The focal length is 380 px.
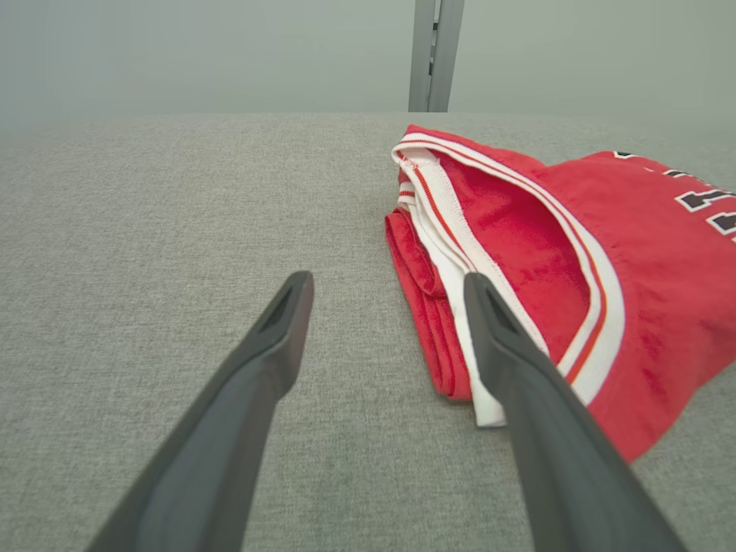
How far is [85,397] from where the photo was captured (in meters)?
0.156

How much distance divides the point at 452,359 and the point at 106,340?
157 millimetres

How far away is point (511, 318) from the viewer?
8.6 cm

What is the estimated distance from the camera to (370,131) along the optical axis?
336mm

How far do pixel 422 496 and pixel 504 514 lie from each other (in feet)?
0.097

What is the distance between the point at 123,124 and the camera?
0.357 meters

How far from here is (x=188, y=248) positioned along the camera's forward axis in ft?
0.710

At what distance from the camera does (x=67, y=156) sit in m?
0.304

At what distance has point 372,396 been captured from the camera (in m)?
0.158

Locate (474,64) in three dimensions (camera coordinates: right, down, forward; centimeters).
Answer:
(18.7, -36.7, 62.1)

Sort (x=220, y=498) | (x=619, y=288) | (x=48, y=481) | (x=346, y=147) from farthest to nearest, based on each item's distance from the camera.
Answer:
1. (x=346, y=147)
2. (x=619, y=288)
3. (x=48, y=481)
4. (x=220, y=498)

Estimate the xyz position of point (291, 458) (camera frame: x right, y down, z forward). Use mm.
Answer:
(-28, 69, 142)

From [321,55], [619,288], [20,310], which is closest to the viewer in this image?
[619,288]

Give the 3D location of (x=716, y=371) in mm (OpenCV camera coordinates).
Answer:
(154, 43, 155)

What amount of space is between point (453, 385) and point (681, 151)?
0.337 m

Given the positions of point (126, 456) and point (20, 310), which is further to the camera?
point (20, 310)

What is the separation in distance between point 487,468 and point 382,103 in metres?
0.642

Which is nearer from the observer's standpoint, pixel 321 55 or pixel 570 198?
pixel 570 198

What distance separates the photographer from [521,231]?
19.6 centimetres

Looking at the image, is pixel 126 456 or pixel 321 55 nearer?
pixel 126 456

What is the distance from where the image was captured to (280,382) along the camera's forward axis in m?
0.081

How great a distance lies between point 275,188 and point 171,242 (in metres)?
0.077

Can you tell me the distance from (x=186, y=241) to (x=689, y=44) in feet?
2.915
